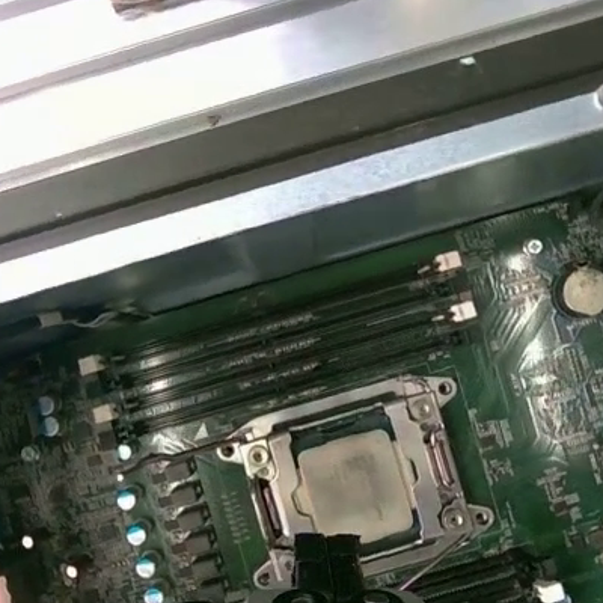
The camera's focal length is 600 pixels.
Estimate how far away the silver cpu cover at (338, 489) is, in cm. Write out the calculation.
Physical span ≈ 8.2 cm
Edge pixels: (258, 512), (451, 457)
Span in pixels = √((451 - 258)² + (512 - 457)²) = 201 px
Depth = focal length · physical span / span in pixels = 600 · 8.2 / 201 = 24.5 cm
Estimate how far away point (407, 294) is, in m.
0.247
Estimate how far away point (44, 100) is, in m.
0.282
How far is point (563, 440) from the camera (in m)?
0.247
